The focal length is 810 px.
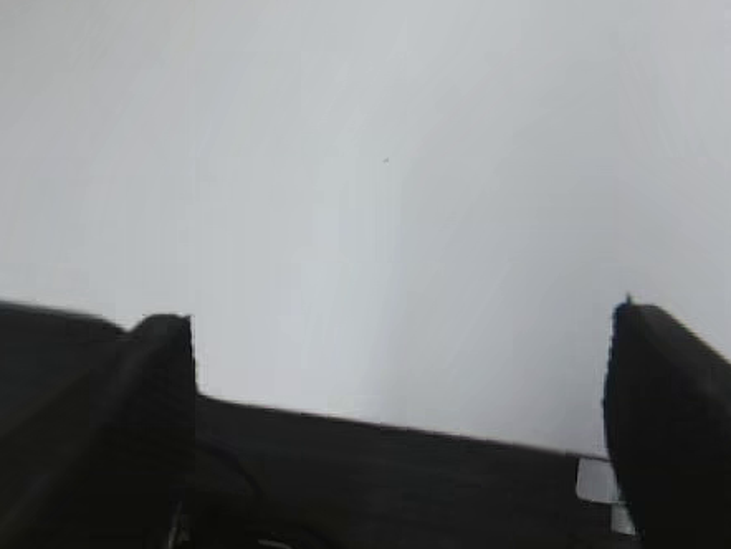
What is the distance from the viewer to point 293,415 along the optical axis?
32.2cm

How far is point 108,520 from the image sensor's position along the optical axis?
3.69 inches

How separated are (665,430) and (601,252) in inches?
8.86

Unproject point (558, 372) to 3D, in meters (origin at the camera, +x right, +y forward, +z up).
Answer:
(0.073, 0.307, -0.037)

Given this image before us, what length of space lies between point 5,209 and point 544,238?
220 mm

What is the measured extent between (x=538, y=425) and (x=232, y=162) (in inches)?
6.34

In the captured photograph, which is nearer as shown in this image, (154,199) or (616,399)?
(616,399)

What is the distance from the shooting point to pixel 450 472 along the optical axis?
0.948 metres

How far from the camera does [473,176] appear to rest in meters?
0.327

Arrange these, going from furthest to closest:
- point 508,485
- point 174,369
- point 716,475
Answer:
point 508,485, point 174,369, point 716,475

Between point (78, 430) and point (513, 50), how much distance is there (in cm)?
28.9

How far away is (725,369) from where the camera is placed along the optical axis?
9.7 cm

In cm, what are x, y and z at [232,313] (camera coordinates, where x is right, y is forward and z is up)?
(-5.2, 32.4, -1.5)

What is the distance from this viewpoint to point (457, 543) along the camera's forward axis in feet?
3.057

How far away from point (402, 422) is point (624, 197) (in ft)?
0.408

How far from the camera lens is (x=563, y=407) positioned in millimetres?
304

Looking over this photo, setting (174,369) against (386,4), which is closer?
(174,369)

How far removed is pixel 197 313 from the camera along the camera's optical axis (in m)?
0.325

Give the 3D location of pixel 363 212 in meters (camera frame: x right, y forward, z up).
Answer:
(-0.001, 0.328, 0.025)

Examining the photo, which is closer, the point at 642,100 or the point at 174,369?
the point at 174,369

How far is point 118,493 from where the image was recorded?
3.81 inches

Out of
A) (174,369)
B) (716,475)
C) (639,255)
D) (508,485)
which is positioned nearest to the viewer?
(716,475)

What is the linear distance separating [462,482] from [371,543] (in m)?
0.121
